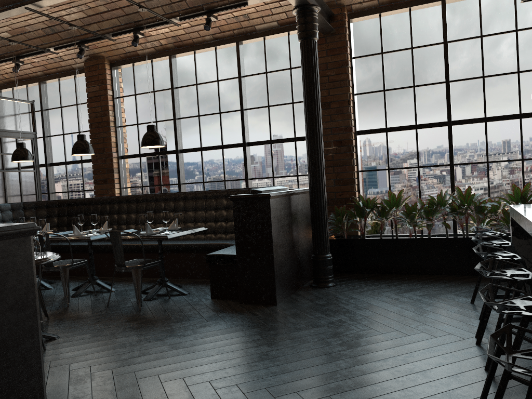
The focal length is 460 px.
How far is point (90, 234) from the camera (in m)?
5.704
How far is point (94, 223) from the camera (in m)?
5.914
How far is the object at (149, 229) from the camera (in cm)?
538.5
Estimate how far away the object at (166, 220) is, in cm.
552.3
